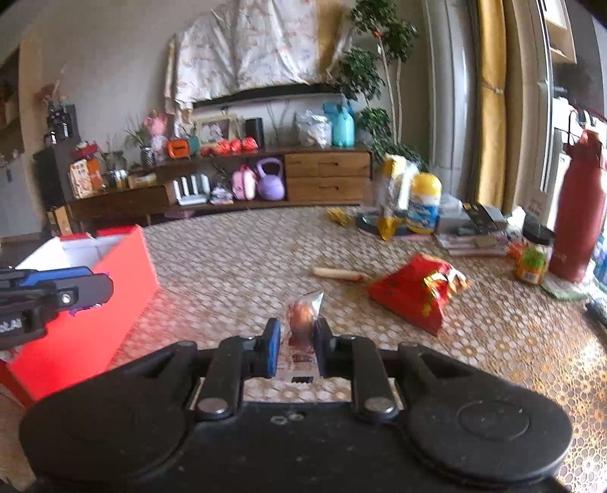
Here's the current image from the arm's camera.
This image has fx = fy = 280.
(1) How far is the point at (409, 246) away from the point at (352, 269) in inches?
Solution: 5.1 in.
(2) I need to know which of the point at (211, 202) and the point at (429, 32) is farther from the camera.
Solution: The point at (211, 202).
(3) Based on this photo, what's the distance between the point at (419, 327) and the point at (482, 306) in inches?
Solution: 4.3 in.
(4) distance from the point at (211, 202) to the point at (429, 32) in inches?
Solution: 69.4 in.
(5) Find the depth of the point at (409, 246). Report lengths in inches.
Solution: 18.6 in.
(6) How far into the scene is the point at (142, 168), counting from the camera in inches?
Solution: 69.3 in.
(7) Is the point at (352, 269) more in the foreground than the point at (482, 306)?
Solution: No.
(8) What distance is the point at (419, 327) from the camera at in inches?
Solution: 11.9 in.
